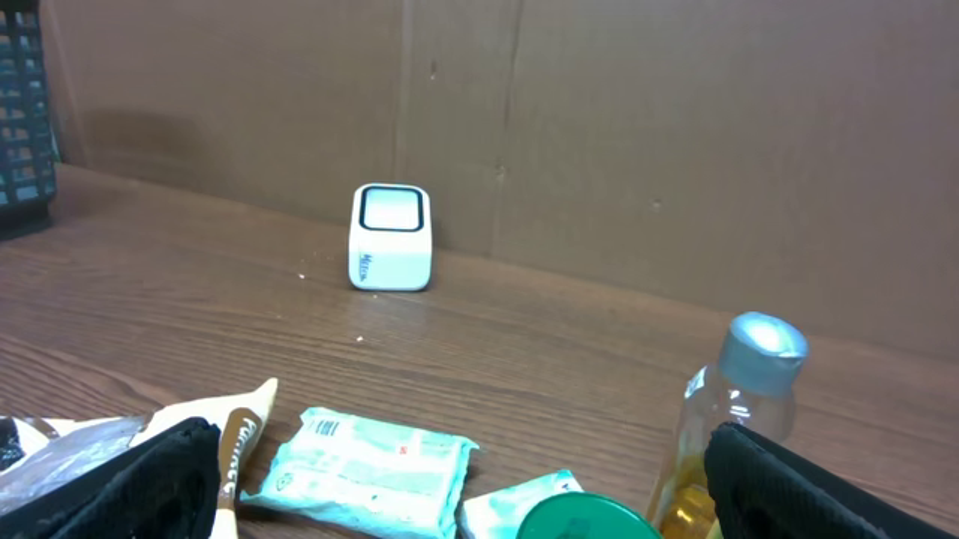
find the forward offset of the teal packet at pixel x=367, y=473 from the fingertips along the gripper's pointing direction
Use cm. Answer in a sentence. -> Along where the gripper points, the separation between its tips and the teal packet at pixel x=367, y=473 is 13.6 cm.
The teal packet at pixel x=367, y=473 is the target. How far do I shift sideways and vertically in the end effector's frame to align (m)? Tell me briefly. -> The gripper should go 0.064 m left and 0.158 m down.
